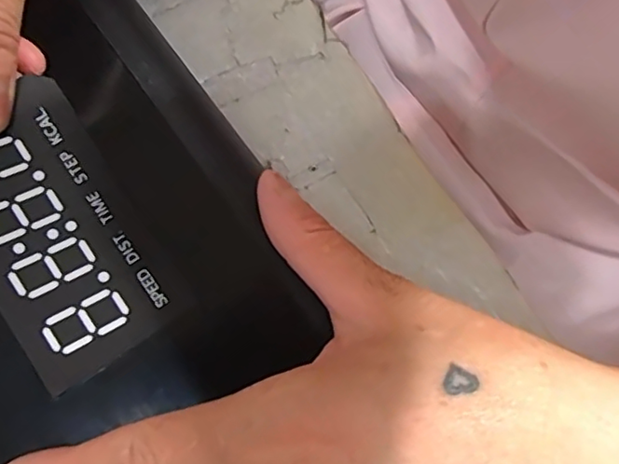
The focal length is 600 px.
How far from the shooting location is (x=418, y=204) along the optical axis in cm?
25.3

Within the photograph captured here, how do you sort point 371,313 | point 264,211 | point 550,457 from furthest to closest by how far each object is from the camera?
point 264,211
point 371,313
point 550,457

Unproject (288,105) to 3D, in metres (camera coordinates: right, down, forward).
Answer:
(-0.009, -0.054, 0.258)

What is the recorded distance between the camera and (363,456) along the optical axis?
0.434 feet

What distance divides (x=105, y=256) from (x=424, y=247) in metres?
0.13

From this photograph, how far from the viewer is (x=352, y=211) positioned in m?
0.25

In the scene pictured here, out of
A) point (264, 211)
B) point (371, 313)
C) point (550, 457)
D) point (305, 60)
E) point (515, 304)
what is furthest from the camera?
point (305, 60)

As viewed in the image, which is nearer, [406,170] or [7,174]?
[7,174]

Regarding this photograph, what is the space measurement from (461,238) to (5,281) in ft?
0.56

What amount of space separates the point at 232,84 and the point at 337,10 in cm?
11.6

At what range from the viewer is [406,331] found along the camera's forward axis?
0.15 metres

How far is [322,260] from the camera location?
172 millimetres

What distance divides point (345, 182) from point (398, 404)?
0.417ft

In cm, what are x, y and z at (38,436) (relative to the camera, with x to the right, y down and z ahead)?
(-7.6, 5.7, 16.3)

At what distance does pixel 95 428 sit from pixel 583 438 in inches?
4.94

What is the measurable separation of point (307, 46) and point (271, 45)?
0.65 inches

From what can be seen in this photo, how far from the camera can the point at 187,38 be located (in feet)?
0.85

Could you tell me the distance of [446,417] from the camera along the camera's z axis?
0.14 metres

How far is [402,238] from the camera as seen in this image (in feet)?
0.80

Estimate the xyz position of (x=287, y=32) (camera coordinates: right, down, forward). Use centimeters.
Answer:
(-1.0, -9.1, 27.4)

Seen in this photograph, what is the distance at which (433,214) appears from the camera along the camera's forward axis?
0.25 m

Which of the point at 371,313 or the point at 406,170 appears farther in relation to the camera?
the point at 406,170

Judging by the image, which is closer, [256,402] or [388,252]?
[256,402]
